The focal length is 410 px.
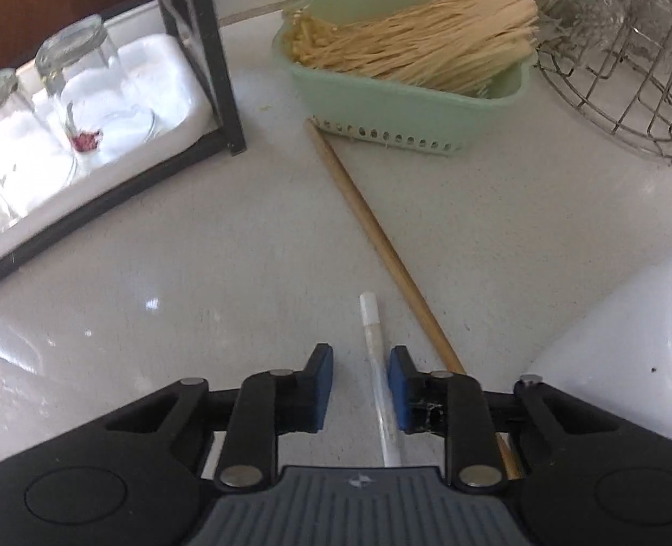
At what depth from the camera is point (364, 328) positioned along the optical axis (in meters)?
0.19

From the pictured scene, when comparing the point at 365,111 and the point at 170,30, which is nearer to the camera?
the point at 365,111

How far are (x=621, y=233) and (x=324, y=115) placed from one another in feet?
0.64

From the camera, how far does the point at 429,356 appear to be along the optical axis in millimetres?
179

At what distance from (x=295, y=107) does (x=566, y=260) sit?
19.6 centimetres

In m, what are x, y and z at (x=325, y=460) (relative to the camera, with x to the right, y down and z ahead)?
(-0.005, 0.078, 0.157)

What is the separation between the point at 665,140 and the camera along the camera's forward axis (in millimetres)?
247

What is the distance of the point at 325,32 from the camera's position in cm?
19.7

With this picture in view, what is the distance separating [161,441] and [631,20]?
15.66 inches

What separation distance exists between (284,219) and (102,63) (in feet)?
0.48

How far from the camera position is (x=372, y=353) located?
179 mm

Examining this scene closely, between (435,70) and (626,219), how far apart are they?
0.15 metres

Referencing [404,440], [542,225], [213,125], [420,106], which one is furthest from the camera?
[213,125]

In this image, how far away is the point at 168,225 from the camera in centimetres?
21.4

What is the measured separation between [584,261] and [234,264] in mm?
191

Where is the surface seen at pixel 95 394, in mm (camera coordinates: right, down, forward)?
(-118, 60, 168)

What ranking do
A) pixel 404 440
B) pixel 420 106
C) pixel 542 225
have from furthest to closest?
pixel 542 225 > pixel 420 106 > pixel 404 440

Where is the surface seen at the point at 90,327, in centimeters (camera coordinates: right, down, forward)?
(-12.9, 2.9, 18.4)

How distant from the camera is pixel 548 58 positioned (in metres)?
0.29

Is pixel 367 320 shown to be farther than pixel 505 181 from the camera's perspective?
No

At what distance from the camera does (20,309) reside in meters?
0.19

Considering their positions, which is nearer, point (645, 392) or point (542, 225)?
point (645, 392)

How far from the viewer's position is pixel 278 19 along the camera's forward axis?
0.33 meters
